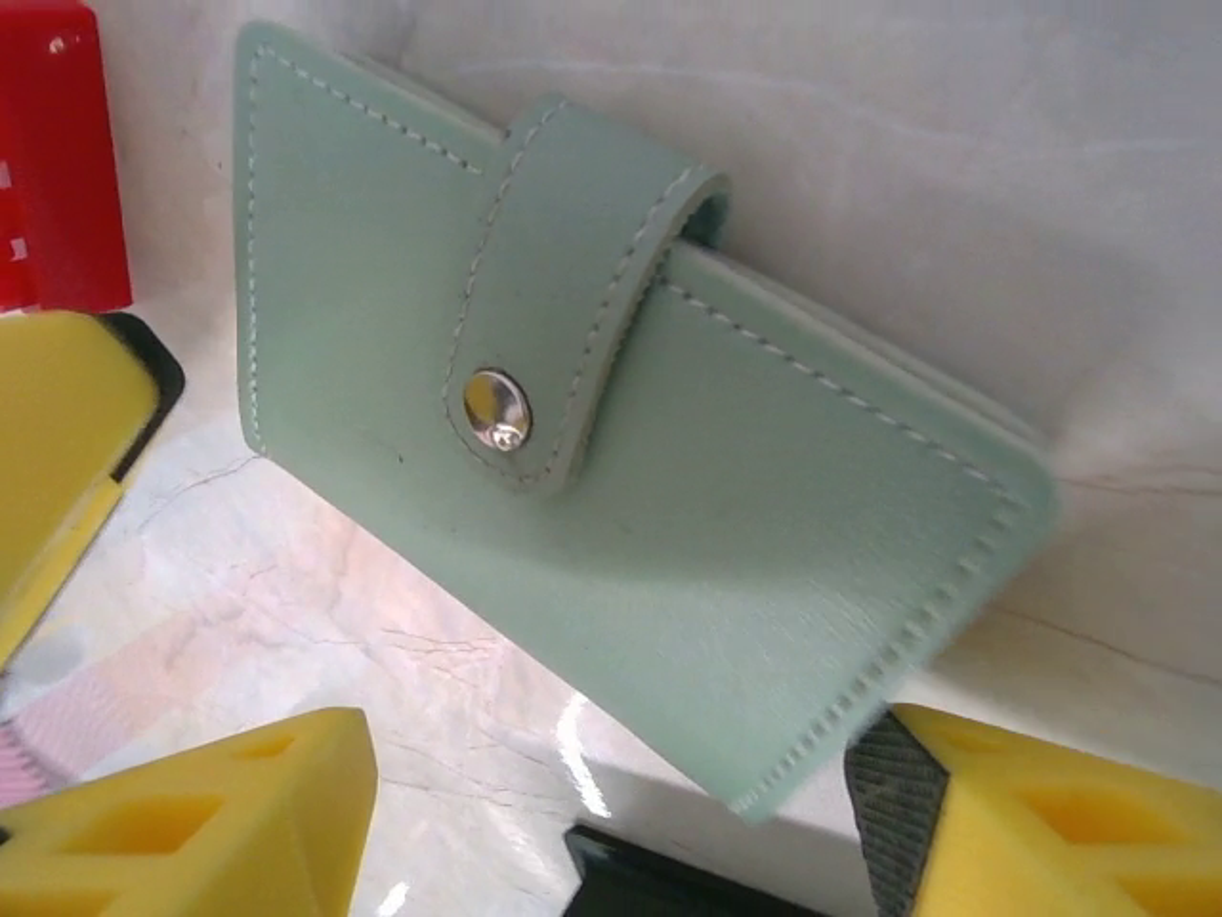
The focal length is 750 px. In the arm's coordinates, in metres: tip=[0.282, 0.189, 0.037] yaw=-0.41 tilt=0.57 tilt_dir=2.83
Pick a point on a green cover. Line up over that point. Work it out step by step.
Green cover: at (753, 511)
Spot straight below the gripper: (646, 701)
Error right in the picture ≈ 0.012 m
Error up in the picture ≈ 0.033 m
Picture right, in the arm's axes = (cos(yaw), sin(yaw)) = (cos(-0.41), sin(-0.41)) = (0.917, -0.399)
Picture up, in the arm's axes = (-sin(yaw), cos(yaw)) = (0.399, 0.917)
Move = error right × picture right + error up × picture up = 0.012 × (0.917, -0.399) + 0.033 × (0.399, 0.917) = (0.024, 0.025) m
Goal = tip + move = (0.282, 0.189) + (0.024, 0.025) = (0.306, 0.214) m
Length of the move = √(0.024² + 0.025²) = 0.035 m
Lined up before the move (within 0.02 m)? 0.035 ≥ 0.02, so no
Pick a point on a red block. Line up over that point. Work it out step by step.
Red block: at (62, 218)
Spot straight below the gripper: (646, 701)
Error right in the picture ≈ -0.140 m
Error up in the picture ≈ 0.048 m
Picture right, in the arm's axes = (cos(yaw), sin(yaw)) = (cos(-0.41), sin(-0.41)) = (0.917, -0.399)
Picture up, in the arm's axes = (-sin(yaw), cos(yaw)) = (0.399, 0.917)
Move = error right × picture right + error up × picture up = -0.140 × (0.917, -0.399) + 0.048 × (0.399, 0.917) = (-0.109, 0.100) m
Goal = tip + move = (0.282, 0.189) + (-0.109, 0.100) = (0.173, 0.289) m
Length of the move = √((-0.109)² + 0.100²) = 0.148 m
Lined up before the move (within 0.02 m)? 0.148 ≥ 0.02, so no
